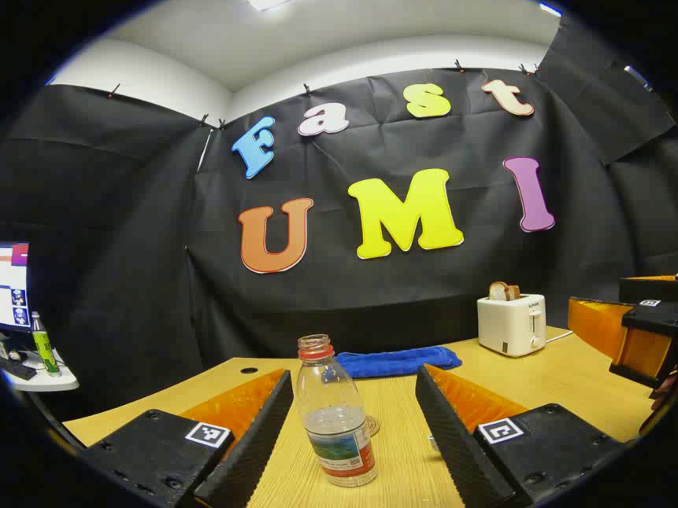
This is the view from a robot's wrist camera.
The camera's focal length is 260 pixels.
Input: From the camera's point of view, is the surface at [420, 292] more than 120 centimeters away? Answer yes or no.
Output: no
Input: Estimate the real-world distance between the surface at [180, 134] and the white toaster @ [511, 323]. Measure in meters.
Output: 1.548
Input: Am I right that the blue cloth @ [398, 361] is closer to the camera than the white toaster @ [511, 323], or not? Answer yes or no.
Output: no
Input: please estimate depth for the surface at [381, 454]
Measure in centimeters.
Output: 20.7
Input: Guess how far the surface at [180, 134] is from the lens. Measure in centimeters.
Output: 95.2
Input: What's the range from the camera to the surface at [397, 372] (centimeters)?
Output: 47.1
